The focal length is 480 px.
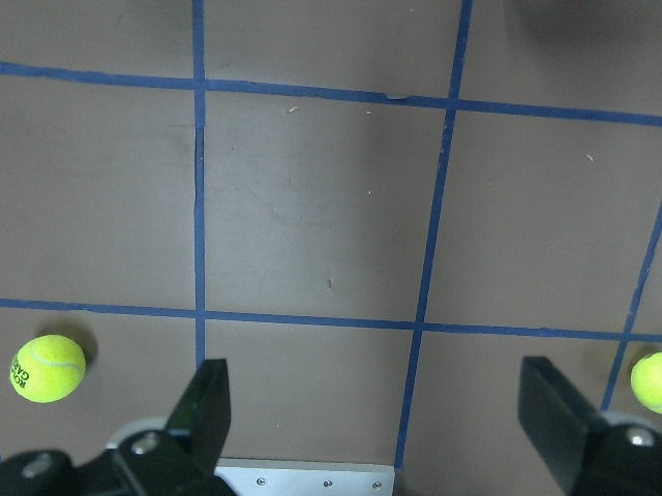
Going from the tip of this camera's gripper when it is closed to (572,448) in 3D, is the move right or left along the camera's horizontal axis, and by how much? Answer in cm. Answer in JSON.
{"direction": "right", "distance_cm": 4.2}

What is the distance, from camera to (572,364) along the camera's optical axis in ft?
1.811

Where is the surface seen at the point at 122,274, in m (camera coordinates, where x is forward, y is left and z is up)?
(0.497, 0.223, -0.029)

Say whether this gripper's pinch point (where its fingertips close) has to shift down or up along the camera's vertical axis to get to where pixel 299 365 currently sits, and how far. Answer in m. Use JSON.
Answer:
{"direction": "down", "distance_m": 0.094}

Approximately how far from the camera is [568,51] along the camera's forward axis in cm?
44.8

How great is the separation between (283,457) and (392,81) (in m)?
0.440

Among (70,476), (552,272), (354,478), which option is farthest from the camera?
(354,478)

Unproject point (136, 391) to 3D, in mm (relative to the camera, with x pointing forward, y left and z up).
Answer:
(540, 227, -162)

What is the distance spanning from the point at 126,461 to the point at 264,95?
400 mm

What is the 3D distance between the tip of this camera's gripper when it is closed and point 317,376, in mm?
401

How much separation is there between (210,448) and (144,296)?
41.8cm

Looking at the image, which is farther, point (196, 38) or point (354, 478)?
point (354, 478)

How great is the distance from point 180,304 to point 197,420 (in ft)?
1.376

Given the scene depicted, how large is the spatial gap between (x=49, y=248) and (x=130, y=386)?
6.86 inches

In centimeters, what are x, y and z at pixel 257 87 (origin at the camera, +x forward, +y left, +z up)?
(44.6, 7.6, 14.7)

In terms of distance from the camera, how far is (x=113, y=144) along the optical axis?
456mm

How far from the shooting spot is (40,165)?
1.507 ft

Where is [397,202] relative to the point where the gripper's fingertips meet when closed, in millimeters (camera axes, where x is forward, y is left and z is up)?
(326, -47, 83)

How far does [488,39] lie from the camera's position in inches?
17.38

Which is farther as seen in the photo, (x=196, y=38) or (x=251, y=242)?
(x=251, y=242)

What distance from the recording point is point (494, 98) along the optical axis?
1.503 feet

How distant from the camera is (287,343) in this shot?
0.529 m

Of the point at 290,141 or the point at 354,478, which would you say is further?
the point at 354,478

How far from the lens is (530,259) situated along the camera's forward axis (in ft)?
1.675

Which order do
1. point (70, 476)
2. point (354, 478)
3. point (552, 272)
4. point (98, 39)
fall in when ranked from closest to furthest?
point (70, 476) → point (98, 39) → point (552, 272) → point (354, 478)

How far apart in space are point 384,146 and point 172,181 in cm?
20.8

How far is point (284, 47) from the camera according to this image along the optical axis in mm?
436
